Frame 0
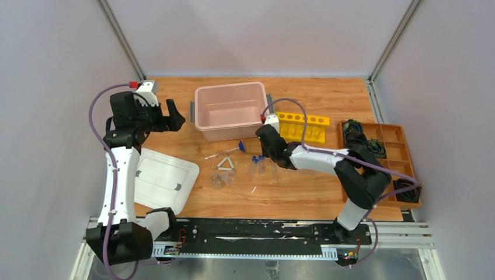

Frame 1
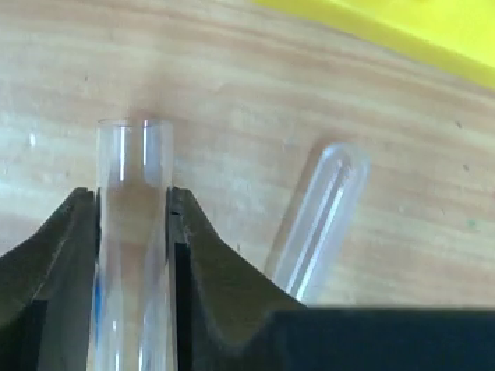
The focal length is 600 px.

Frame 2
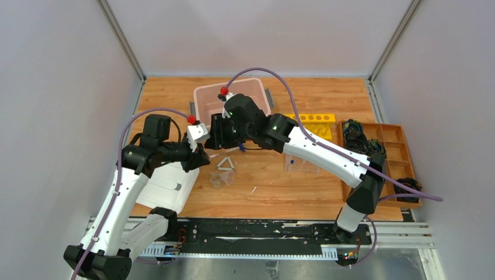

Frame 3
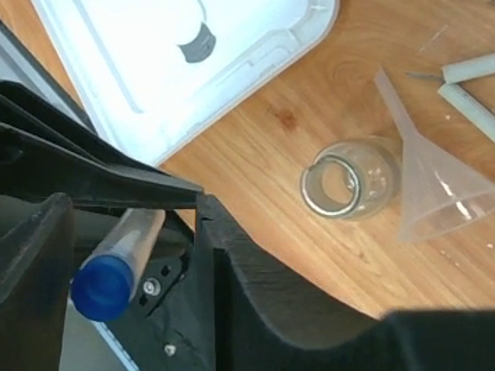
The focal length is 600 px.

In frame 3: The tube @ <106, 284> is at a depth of 0.13 m.
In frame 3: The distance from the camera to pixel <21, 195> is 0.15 m.
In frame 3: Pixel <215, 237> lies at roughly 0.11 m from the camera.
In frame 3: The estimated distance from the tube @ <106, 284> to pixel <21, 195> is 0.04 m.
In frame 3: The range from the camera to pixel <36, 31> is 0.52 m.
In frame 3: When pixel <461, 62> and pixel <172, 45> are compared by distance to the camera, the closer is pixel <461, 62>.
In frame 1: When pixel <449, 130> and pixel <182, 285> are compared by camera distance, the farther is pixel <449, 130>.
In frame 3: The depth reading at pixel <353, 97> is 0.39 m.
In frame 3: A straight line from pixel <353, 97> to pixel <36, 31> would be 0.30 m long.
